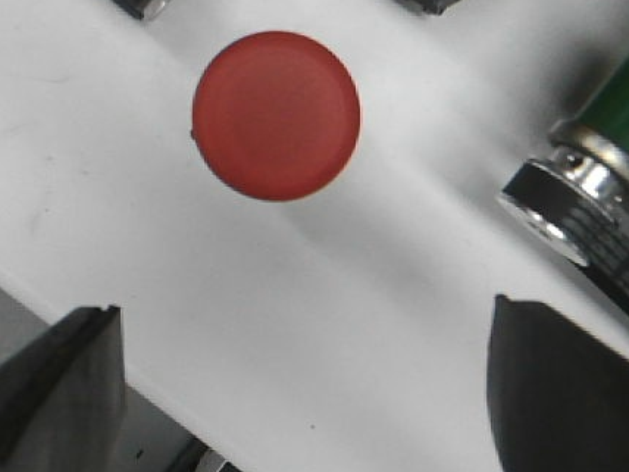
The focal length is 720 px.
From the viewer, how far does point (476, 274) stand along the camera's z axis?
0.249 m

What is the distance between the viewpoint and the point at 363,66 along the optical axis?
0.233 meters

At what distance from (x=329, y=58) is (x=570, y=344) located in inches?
3.50

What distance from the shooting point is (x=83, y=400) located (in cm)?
9.6

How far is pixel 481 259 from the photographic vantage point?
0.248 metres

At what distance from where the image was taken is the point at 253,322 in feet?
0.805

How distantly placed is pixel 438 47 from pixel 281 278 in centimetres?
9.3

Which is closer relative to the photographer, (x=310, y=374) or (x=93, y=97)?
(x=93, y=97)

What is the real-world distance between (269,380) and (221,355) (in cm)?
1.9

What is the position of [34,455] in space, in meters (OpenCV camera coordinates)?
(-0.031, 0.024, 0.081)

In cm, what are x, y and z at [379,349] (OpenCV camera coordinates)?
(2.2, 3.9, 25.1)

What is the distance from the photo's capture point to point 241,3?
0.227 m

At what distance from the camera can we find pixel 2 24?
0.727 ft

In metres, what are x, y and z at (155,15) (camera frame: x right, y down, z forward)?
(-0.050, -0.069, 0.222)

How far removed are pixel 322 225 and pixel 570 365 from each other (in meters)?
0.151

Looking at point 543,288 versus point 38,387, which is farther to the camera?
point 543,288

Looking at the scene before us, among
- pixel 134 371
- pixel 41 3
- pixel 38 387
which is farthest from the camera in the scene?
pixel 134 371

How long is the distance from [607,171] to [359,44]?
9.3 centimetres

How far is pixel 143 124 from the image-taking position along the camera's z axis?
23.1cm

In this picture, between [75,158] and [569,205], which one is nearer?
[569,205]

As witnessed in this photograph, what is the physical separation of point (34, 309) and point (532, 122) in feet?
0.577

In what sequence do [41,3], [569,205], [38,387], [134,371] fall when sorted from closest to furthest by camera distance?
1. [38,387]
2. [569,205]
3. [41,3]
4. [134,371]

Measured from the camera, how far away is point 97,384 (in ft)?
0.334
